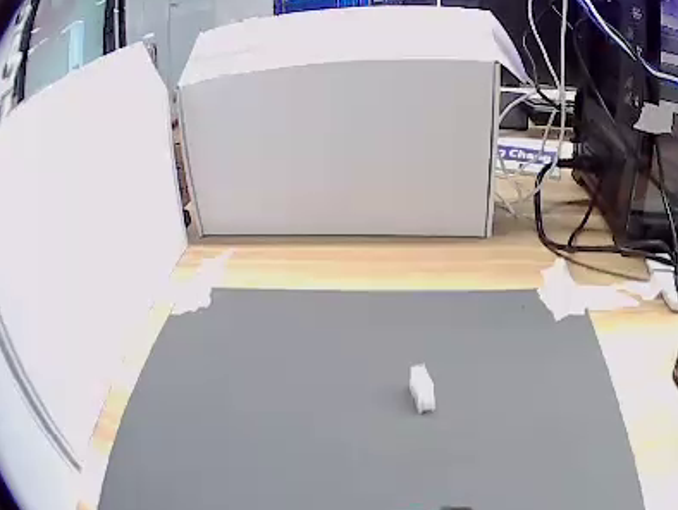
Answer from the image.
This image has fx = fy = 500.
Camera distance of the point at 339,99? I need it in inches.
Roughly 17.6 inches
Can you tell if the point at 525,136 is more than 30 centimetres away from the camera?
Yes
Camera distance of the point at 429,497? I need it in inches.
Roughly 10.2 inches
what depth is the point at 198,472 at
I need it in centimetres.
Roughly 28.7 centimetres
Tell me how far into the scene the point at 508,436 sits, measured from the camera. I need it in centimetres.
Roughly 28.9 centimetres
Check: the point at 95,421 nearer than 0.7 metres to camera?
Yes
